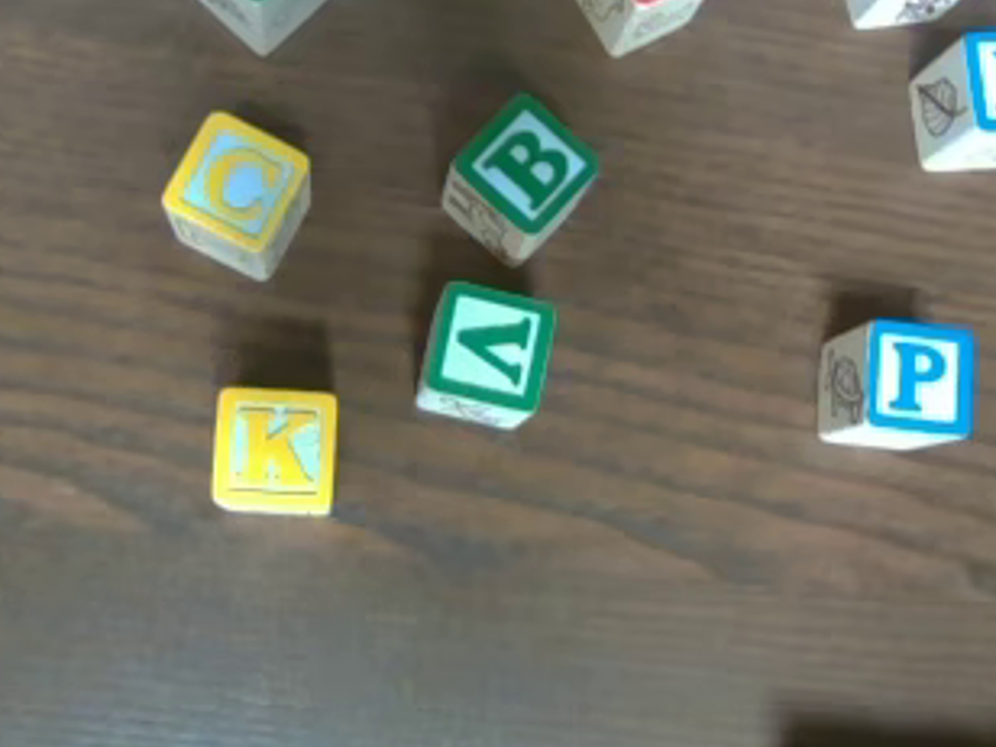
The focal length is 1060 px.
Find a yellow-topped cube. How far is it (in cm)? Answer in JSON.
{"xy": [240, 182], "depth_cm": 27.4}
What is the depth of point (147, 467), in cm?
29.3
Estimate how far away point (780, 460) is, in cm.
31.0
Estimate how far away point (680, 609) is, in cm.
30.3
